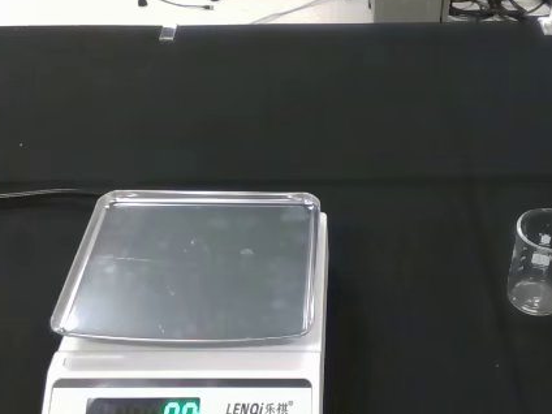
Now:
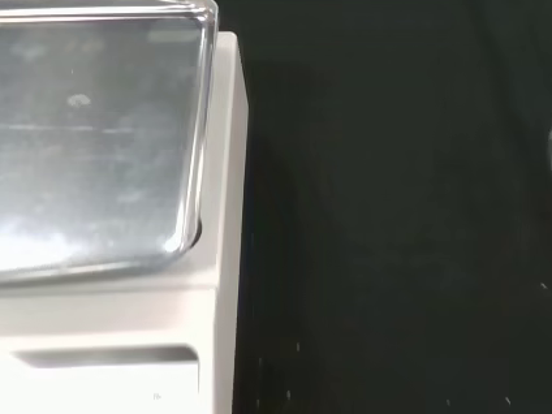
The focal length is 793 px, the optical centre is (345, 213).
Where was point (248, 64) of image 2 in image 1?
[331, 229]
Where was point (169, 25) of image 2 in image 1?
[292, 211]
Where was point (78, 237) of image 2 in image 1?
[253, 322]
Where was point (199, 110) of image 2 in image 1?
[311, 258]
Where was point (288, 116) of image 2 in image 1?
[352, 260]
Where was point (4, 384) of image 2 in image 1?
[216, 394]
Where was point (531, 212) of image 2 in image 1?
[494, 324]
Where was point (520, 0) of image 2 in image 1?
[498, 192]
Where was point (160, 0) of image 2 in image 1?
[288, 197]
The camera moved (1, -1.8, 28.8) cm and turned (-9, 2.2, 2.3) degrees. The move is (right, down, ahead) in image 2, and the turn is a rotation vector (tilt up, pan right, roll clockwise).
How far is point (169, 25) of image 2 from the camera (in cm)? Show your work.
Match in image 1: (292, 211)
Lens distortion: small
With the camera's turn undone = (292, 211) rotated by (9, -2.2, -2.3) degrees = (258, 88)
Shift in x = 258 - 169 = 89 px
Pixels from centre = 258 - 345 = -87 px
Depth = (focal length * move right - pixels from centre * move ahead) / shift = (793 * 1 - (-87) * 28.8) / 89 = (793 - (-2505.6)) / 89 = 3298.6 / 89 = 37.1 cm
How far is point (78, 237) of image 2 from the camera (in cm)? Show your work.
Match in image 1: (253, 322)
Lens distortion: small
With the camera's turn undone = (253, 322) rotated by (9, -2.2, -2.3) degrees = (225, 201)
Shift in x = 225 - 78 = 147 px
Pixels from centre = 225 - 345 = -120 px
Depth = (focal length * move right - pixels from centre * move ahead) / shift = (793 * 1 - (-120) * 28.8) / 147 = (793 - (-3456)) / 147 = 4249 / 147 = 28.9 cm
